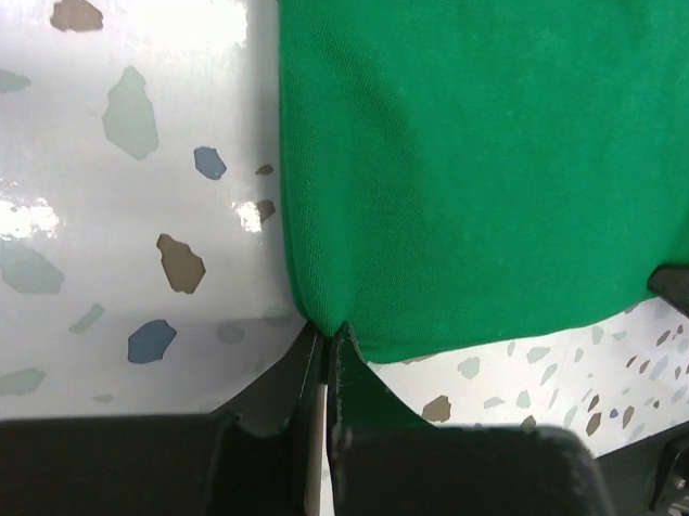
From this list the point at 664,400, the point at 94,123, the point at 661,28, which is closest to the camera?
the point at 94,123

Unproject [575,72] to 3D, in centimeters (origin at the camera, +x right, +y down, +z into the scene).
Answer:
(8.7, -7.0, 15.7)

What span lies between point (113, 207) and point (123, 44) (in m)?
0.040

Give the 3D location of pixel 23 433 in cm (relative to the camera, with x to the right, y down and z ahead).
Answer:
(-2.5, 1.4, 3.3)

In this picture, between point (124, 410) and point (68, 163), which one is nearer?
point (68, 163)

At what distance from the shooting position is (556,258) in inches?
7.20

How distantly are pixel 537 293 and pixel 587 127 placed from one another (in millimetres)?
72

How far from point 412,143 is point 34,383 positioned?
0.130 metres

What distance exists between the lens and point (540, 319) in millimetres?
193

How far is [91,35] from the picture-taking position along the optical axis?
97mm

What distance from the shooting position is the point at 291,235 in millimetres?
131

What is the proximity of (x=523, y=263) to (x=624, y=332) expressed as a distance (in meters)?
0.129

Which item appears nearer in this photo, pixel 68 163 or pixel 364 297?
pixel 68 163

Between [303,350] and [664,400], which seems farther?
[664,400]

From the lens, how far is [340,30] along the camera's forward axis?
0.116 meters

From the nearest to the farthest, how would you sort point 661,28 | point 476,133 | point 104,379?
point 104,379
point 476,133
point 661,28

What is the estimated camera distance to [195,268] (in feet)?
0.413

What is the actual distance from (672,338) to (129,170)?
339 mm

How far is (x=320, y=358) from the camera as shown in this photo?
0.110 metres

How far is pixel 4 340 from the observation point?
0.111 meters

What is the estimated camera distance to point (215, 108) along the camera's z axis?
114mm

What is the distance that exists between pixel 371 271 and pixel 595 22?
0.124 metres

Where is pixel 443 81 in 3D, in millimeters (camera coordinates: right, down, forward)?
(31, -56, 134)
